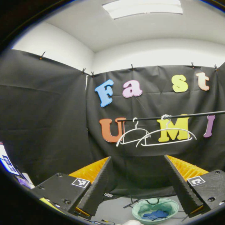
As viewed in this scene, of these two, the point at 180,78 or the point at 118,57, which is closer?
the point at 180,78

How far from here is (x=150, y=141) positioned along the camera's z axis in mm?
751

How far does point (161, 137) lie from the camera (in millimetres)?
708

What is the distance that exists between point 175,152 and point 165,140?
15.5 cm

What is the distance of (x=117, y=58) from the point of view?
1175 millimetres

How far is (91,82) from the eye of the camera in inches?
40.95

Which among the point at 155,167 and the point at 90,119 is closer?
the point at 155,167

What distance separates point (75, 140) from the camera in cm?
91.9

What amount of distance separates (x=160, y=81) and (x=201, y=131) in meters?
0.633

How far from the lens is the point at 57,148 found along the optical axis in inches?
29.50

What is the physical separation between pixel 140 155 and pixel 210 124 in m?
0.700

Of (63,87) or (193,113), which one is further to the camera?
(63,87)

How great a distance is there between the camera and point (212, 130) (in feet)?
1.673

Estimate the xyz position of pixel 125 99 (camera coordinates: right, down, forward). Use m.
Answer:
(0.113, -0.134, 0.898)

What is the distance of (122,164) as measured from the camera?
816mm

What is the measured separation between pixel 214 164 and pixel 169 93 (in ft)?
2.998

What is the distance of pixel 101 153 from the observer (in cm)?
94.1

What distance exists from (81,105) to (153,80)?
783 millimetres

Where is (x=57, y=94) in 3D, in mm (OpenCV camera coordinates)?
(-527, -185, 828)

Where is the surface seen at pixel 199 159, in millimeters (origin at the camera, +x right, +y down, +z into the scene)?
(710, 474, 524)

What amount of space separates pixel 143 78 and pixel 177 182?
0.934 meters
